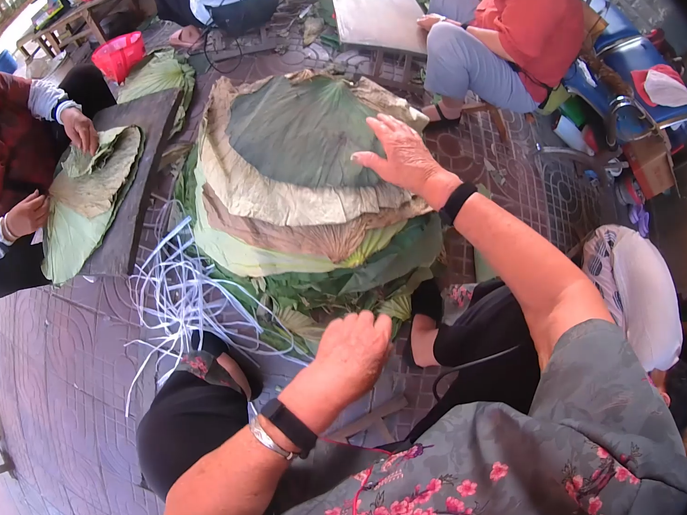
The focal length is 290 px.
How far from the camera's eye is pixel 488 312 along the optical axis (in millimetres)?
410

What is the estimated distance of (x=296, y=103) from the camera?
0.430 meters

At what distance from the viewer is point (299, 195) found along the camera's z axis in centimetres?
41.2

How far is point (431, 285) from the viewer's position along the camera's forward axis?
80.7cm

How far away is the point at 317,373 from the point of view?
27.0 centimetres

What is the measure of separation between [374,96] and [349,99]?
3.15 inches

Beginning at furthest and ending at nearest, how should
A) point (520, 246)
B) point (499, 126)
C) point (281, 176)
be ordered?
1. point (499, 126)
2. point (281, 176)
3. point (520, 246)

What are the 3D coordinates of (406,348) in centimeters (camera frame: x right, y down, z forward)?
(17.9, 25.5, 76.0)

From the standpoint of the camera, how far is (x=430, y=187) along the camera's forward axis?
345 mm

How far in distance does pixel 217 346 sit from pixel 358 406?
42.4cm

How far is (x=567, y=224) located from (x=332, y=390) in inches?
50.74

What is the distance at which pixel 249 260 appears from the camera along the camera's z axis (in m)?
0.437

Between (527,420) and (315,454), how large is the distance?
12.73 inches

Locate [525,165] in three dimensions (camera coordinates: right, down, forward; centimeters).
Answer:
(78.3, -39.1, 99.4)

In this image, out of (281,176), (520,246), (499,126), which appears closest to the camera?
(520,246)

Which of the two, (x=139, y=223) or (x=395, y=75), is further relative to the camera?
(x=395, y=75)

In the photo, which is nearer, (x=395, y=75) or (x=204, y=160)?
(x=204, y=160)

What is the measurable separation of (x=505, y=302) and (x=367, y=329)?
226mm

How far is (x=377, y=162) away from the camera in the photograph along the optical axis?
1.291ft

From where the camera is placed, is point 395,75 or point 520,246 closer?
point 520,246

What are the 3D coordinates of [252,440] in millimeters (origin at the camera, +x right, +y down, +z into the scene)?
(-85, 176, 223)

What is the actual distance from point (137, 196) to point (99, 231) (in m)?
0.109

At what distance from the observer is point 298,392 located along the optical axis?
0.838 ft
